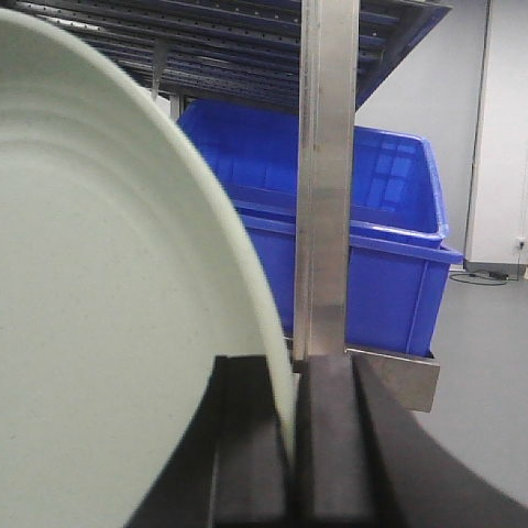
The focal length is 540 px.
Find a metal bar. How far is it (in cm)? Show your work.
Pixel: (330, 21)
Endpoints: (298, 179), (350, 181)
Span in pixels = √((350 − 298)² + (181 − 179)²) = 52 px
Actual span ≈ 5.9 cm
Depth = focal length × actual span ÷ span in pixels = 540 × 5.9 ÷ 52 = 61.3 cm
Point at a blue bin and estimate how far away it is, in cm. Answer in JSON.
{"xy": [248, 145], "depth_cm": 96.9}
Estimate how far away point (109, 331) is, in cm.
15.5
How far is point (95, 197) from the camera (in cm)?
15.3
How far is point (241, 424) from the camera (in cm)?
8.8
